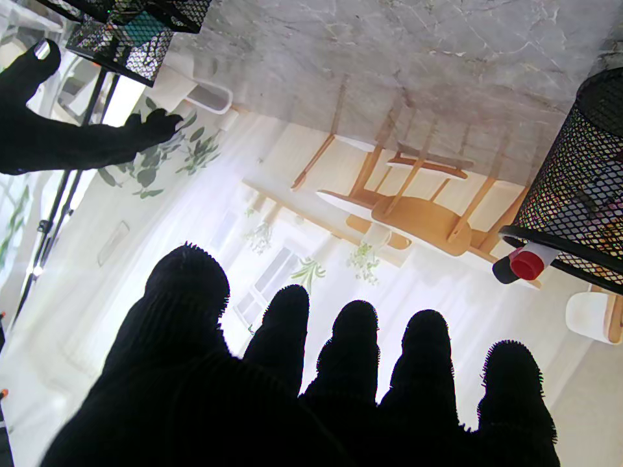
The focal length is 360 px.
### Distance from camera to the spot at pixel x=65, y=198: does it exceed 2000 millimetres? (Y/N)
N

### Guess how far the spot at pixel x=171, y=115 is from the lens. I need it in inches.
15.4 inches

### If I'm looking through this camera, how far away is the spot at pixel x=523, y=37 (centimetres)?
18.2 centimetres

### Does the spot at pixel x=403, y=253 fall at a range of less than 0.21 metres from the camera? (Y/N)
N

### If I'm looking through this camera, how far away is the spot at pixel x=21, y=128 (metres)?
0.335 metres

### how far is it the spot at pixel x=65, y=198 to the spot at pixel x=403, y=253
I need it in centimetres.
137.2 centimetres

